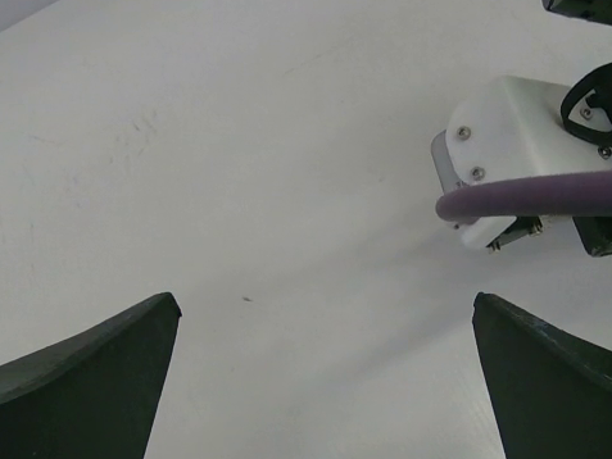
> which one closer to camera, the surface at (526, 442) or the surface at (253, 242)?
The surface at (526, 442) is closer.
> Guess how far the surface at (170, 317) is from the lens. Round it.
Looks like 0.15 m.
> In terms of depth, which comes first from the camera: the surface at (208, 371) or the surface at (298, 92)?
I'd say the surface at (208, 371).
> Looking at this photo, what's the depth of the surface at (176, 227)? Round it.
Roughly 0.41 m.
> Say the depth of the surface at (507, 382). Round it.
Approximately 0.12 m.
